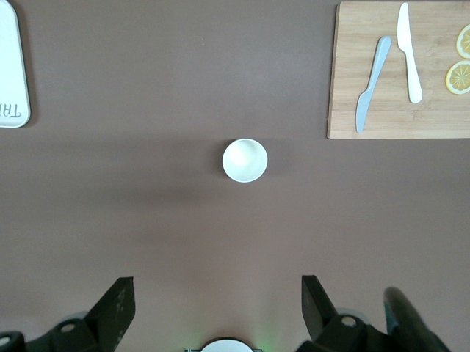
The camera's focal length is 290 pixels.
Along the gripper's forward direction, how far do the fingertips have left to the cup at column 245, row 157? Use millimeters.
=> 398
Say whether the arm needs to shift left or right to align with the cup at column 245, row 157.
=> right
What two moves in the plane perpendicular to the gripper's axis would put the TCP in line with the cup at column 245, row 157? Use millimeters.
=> right 32, up 53
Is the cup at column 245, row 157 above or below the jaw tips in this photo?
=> above
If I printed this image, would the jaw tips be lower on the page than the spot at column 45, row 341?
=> no
